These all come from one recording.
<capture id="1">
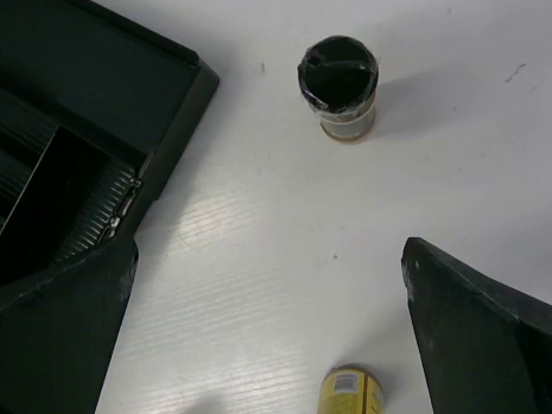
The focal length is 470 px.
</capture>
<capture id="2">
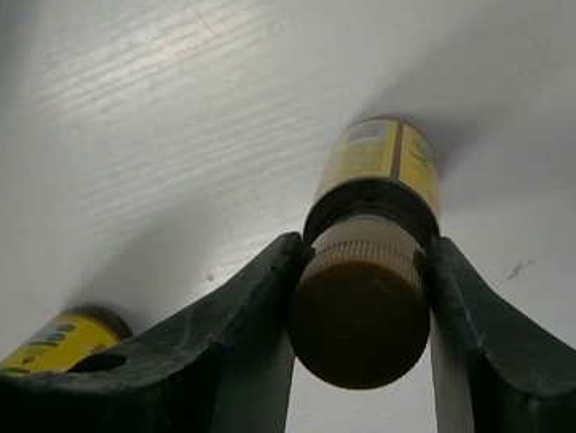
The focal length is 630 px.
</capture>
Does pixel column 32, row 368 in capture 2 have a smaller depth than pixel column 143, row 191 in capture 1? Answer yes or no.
yes
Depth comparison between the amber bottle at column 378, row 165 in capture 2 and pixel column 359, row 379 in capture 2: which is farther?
the amber bottle at column 378, row 165 in capture 2
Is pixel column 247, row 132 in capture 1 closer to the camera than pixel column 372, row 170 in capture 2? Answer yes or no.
no
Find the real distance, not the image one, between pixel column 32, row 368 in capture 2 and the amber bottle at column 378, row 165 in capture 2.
around 16.4cm
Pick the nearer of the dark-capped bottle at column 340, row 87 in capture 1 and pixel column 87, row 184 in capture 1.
the dark-capped bottle at column 340, row 87 in capture 1
